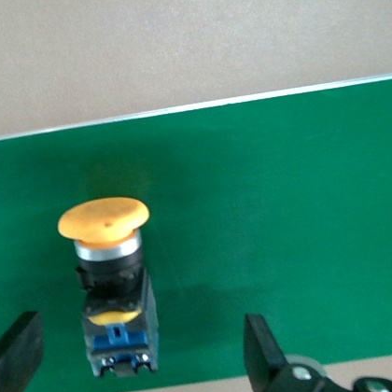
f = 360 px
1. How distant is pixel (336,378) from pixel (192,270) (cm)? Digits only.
19.4
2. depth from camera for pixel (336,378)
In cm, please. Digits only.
29.6
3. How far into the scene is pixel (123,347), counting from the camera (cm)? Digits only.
14.8
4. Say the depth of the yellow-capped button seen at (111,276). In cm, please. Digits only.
15.0
